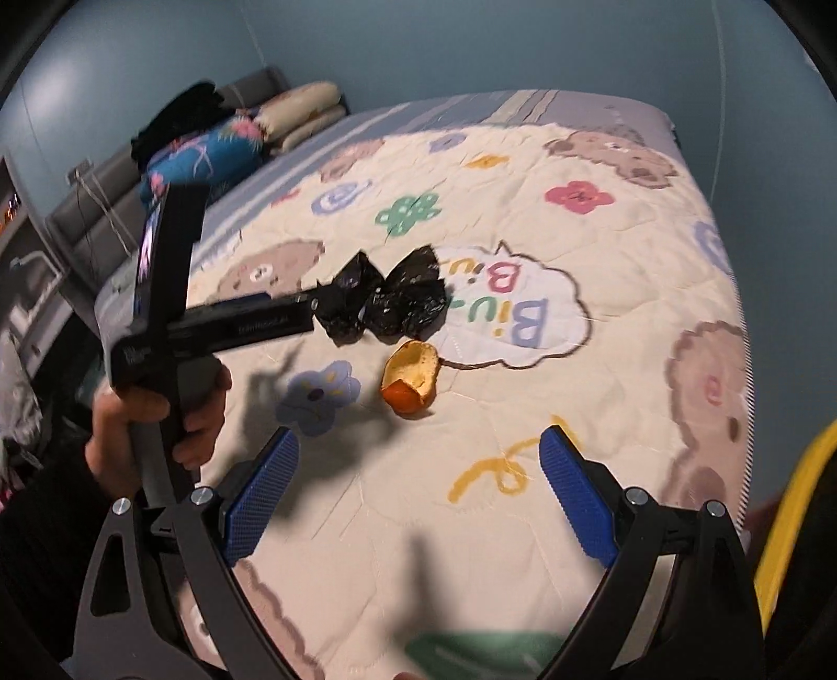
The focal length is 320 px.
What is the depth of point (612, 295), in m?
0.234
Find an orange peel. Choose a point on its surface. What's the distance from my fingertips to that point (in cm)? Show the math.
Where the fingertips would meet: at (423, 427), depth ≈ 12.9 cm
Orange peel: at (408, 388), depth ≈ 21.7 cm
Ahead = object depth − fingertip depth = 21.7 − 12.9 = 8.8 cm
Right of the fingertips ≈ -0.9 cm
Down from the fingertips ≈ -0.3 cm
Total distance = √(ahead² + right² + down²) = √(8.8² + (-0.9)² + (-0.3)²) = 8.9 cm
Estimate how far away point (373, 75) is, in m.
1.383
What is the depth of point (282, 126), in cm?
128.7
